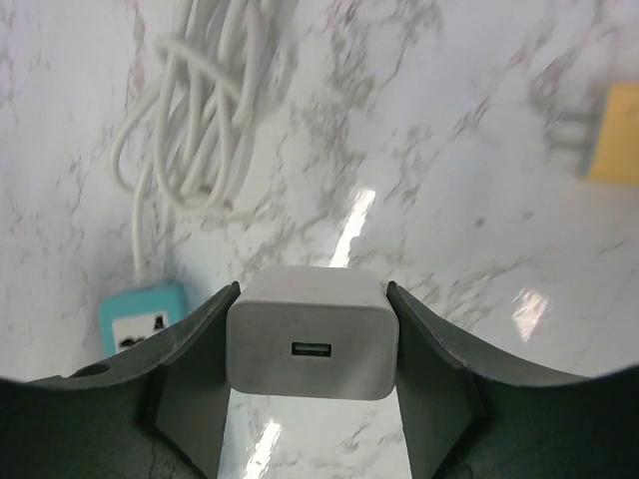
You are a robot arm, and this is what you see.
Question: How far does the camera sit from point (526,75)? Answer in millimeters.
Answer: Somewhere near 190 mm.

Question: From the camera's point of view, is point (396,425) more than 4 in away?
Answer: Yes

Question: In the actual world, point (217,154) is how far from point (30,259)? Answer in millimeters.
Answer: roughly 220 mm

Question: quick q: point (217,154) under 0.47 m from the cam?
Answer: Yes

